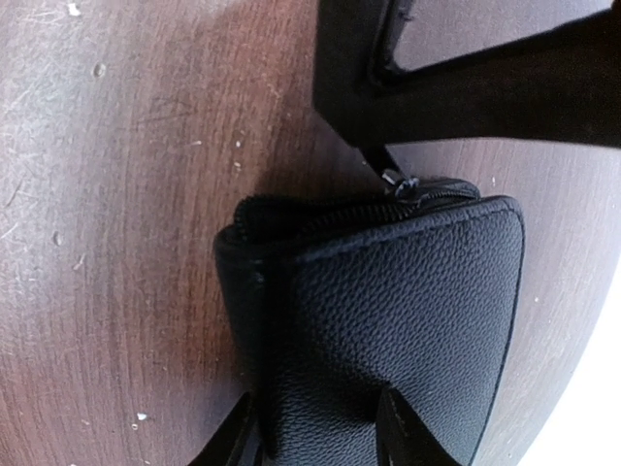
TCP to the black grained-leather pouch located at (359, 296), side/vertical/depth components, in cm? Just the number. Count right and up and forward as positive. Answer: (0.8, 4.4, -0.1)
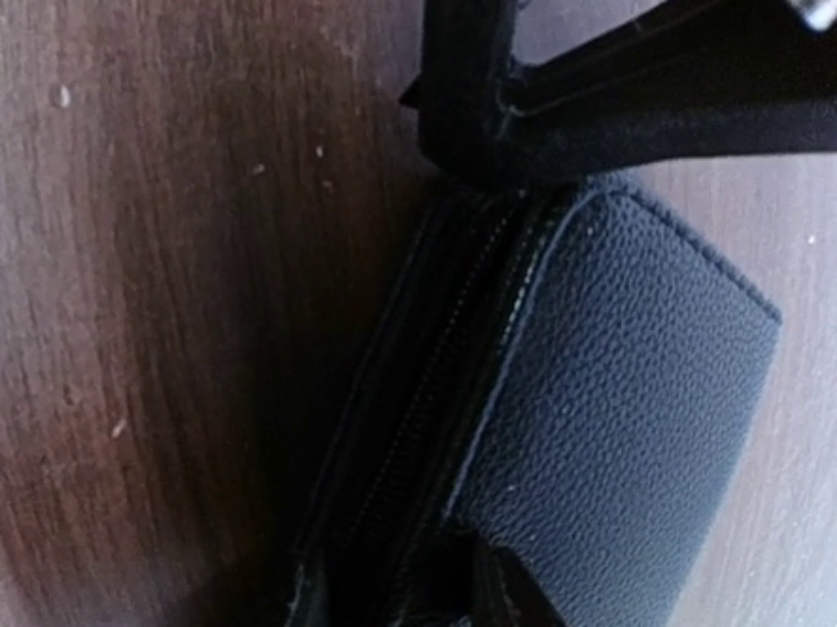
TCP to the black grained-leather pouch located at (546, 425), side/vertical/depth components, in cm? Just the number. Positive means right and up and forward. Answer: (2.3, 2.2, 1.2)
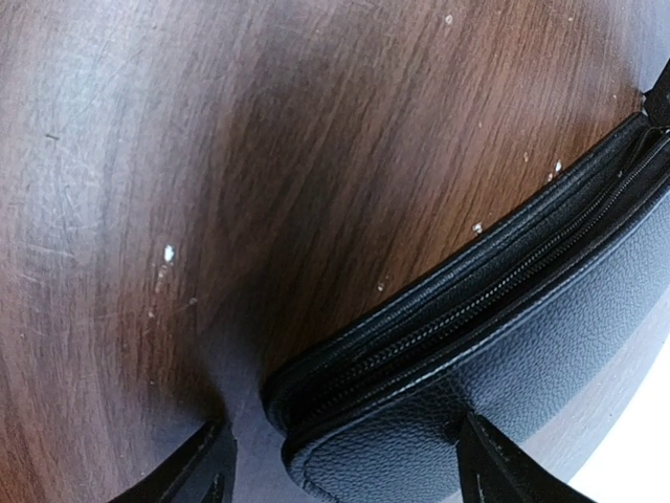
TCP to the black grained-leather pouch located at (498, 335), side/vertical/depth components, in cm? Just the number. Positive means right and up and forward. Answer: (4.2, 2.9, 1.0)
